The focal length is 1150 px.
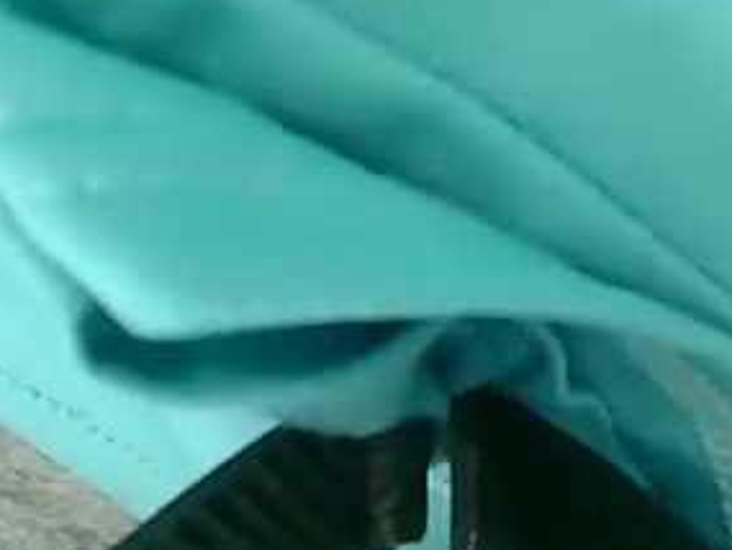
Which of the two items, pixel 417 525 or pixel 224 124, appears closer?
pixel 224 124

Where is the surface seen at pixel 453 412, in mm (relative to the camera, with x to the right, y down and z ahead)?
(10, 15, 127)

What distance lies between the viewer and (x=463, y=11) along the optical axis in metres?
0.089

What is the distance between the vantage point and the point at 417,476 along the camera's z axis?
127 millimetres

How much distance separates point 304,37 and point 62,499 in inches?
4.04

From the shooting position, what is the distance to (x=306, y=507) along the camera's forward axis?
0.370ft

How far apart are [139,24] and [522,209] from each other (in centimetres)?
3.5

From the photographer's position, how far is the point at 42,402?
0.466 feet

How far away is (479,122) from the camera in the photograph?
94mm

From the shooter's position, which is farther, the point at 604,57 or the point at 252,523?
the point at 252,523

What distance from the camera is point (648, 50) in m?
0.086

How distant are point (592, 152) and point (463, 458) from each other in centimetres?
4.0

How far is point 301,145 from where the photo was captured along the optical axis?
0.329 ft

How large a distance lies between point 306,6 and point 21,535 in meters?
0.120

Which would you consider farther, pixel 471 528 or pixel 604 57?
pixel 471 528

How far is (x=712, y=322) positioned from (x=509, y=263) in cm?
2.0

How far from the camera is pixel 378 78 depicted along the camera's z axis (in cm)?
9.4

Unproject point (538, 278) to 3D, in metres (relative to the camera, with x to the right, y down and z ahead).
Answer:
(0.015, 0.000, 0.099)

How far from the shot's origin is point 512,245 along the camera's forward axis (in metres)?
0.099

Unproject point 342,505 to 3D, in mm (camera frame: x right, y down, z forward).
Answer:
(-2, 22, 115)

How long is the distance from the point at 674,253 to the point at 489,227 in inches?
0.64
